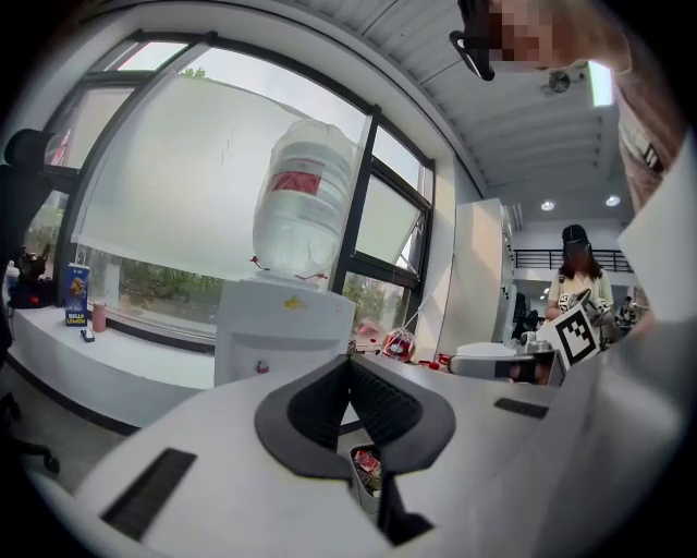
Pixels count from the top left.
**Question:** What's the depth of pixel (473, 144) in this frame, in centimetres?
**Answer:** About 140 centimetres.

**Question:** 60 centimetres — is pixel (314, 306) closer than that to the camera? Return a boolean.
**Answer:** True

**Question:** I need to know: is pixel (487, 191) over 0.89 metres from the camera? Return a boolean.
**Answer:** True

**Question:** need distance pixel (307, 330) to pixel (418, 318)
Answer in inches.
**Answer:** Roughly 55 inches in a straight line.

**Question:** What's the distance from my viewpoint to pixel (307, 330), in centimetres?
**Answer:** Roughly 33 centimetres from the viewpoint.

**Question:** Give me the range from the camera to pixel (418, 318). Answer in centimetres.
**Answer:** Close to 147 centimetres.

